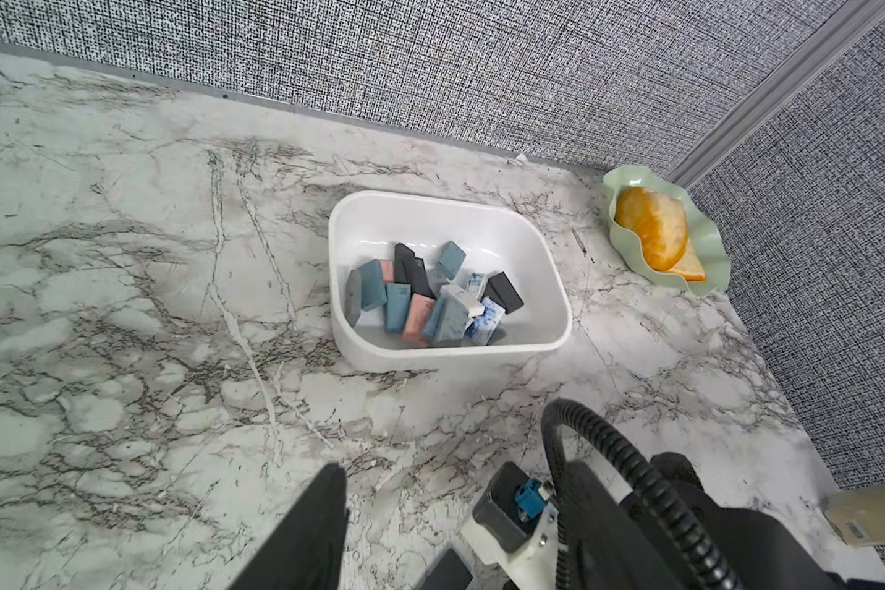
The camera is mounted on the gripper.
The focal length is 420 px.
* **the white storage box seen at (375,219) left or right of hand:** left
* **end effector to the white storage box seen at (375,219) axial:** 33.0 centimetres
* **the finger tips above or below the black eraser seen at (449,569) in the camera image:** above
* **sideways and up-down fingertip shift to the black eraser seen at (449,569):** 0.1 centimetres to the right, 25.4 centimetres down
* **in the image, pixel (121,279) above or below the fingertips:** above
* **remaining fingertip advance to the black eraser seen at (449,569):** 11.2 centimetres
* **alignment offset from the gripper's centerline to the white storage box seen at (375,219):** 7.4 centimetres to the left, 8.2 centimetres down
